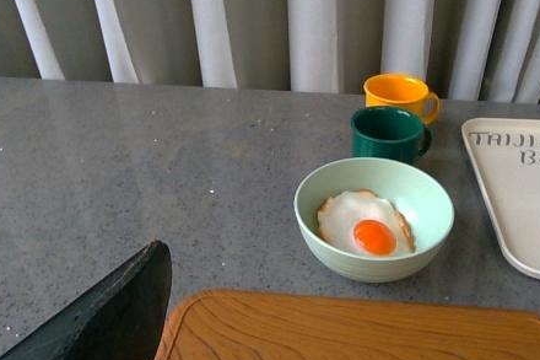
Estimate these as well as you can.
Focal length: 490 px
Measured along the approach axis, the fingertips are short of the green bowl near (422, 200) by 28 cm.
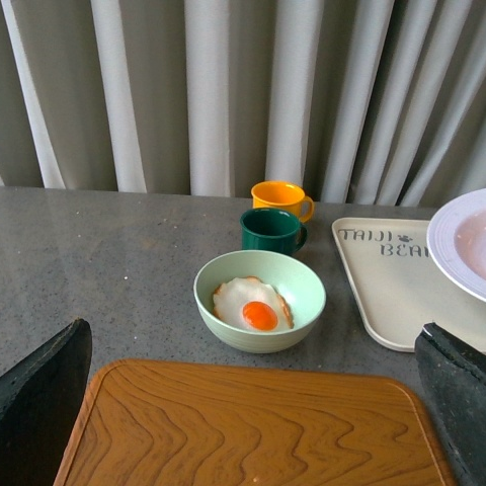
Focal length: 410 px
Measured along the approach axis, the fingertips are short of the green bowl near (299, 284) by 28 cm.
